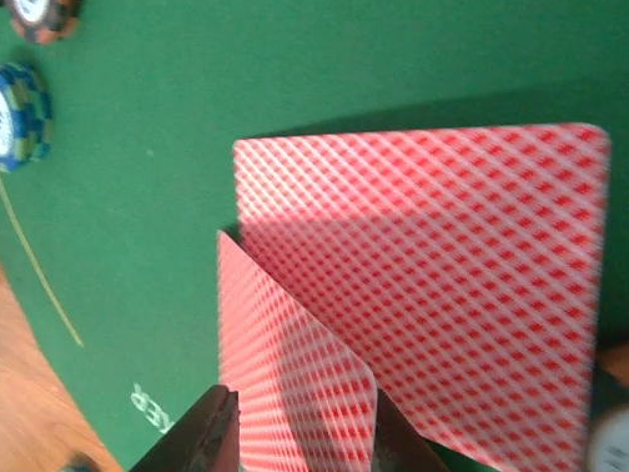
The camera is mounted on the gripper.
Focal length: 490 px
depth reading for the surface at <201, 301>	153 millimeters.
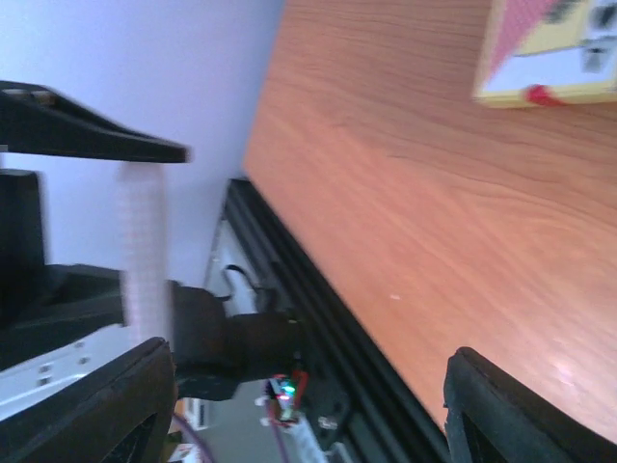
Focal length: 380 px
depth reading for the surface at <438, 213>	239 millimeters.
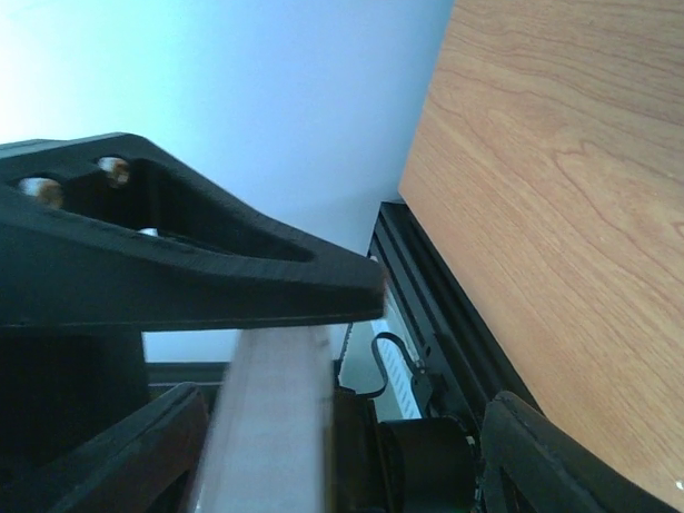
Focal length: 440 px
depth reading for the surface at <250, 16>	395 millimeters.
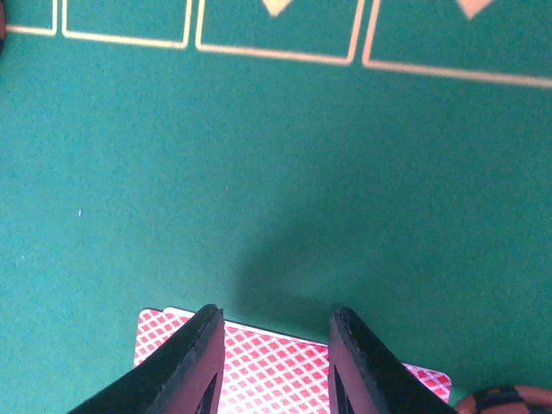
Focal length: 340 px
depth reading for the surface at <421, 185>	83 millimeters.
